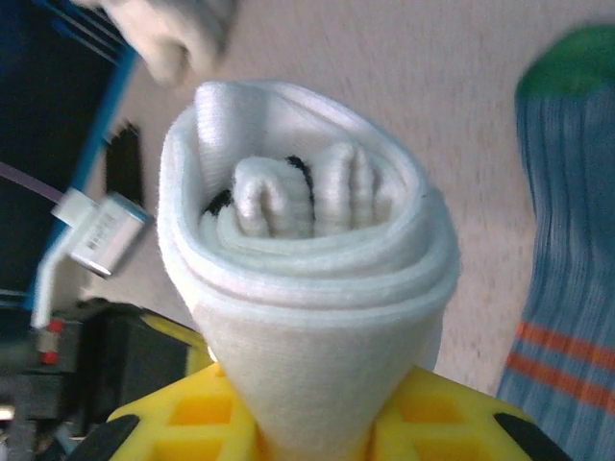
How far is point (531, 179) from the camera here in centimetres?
24.0

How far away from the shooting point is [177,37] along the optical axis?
1.471 ft

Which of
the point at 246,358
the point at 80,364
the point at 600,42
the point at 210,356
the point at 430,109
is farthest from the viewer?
the point at 430,109

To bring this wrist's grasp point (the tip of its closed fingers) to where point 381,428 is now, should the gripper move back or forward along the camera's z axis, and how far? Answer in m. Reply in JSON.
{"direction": "back", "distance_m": 0.035}

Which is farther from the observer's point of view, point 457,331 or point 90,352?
point 457,331

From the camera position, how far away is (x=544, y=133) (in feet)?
0.786

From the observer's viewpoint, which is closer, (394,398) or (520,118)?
(394,398)

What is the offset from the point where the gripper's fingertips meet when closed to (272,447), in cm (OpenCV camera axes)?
(-0.7, -0.2, -3.6)

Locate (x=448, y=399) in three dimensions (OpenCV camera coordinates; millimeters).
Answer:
(25, 29, 66)

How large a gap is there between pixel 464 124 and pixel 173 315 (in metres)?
0.337

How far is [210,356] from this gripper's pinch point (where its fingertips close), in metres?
0.133

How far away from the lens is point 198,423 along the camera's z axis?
2.44 inches

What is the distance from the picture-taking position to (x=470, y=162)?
271 mm

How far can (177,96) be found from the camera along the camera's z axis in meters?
0.514

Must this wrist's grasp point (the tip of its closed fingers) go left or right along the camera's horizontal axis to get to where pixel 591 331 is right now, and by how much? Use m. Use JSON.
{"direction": "right", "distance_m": 0.151}

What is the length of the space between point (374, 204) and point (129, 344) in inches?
7.25

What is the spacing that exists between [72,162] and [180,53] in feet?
0.993

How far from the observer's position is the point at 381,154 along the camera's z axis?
0.067 metres

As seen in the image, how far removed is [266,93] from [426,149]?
24.7 cm

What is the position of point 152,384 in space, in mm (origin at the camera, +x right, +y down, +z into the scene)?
(-84, 81, 200)

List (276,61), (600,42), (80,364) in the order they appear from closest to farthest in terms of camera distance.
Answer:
(80,364) → (600,42) → (276,61)

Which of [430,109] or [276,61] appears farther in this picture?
[276,61]

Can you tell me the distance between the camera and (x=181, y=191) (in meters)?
0.061

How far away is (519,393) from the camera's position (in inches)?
8.34

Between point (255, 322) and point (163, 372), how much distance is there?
0.587ft

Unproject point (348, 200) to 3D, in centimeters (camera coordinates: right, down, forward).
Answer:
(0.7, -0.6, 6.3)

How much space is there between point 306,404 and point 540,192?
238mm
